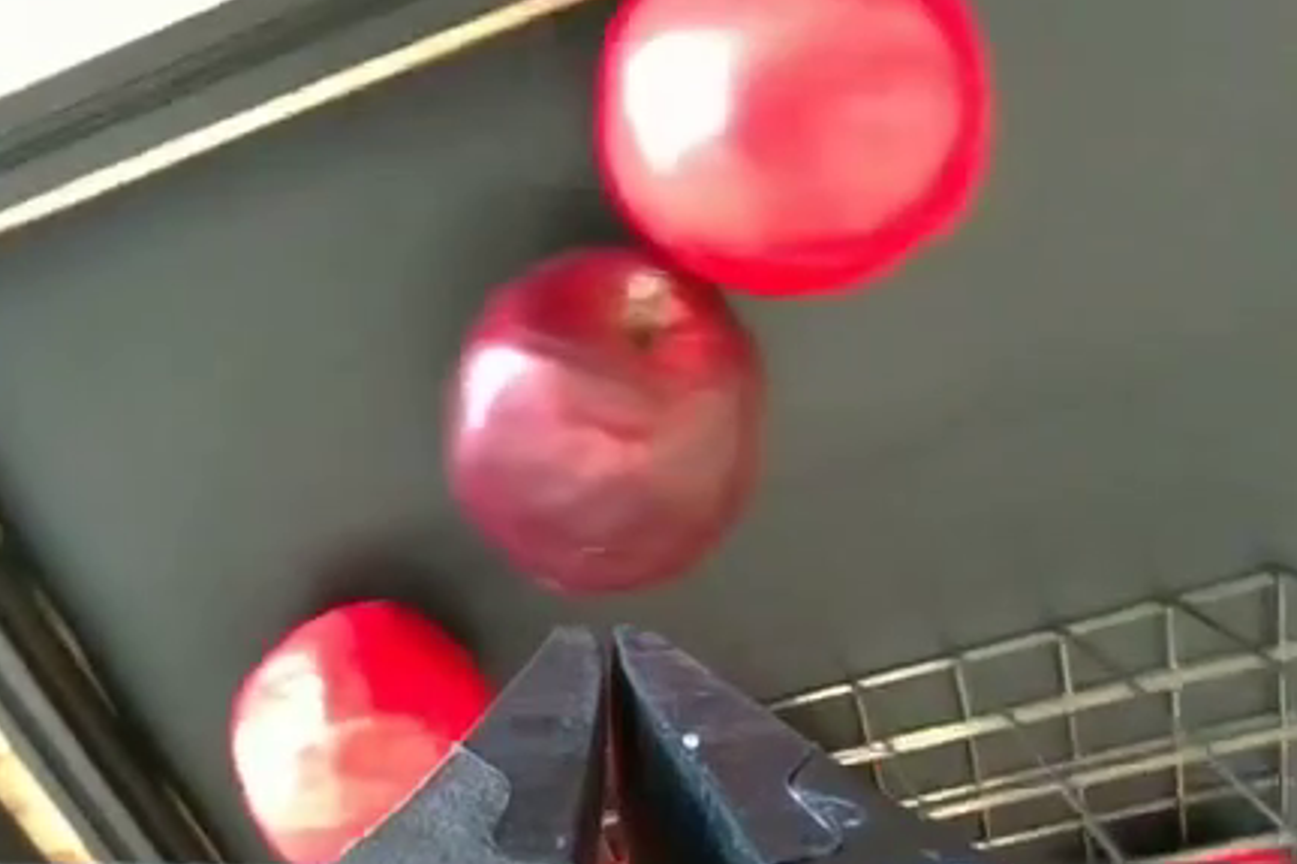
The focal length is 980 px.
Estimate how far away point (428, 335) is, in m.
0.23
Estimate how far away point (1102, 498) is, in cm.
24.6
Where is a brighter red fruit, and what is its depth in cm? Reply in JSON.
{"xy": [789, 106], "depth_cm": 15.7}
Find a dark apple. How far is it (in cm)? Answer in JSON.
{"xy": [606, 419], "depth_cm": 17.8}
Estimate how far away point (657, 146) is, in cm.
16.4
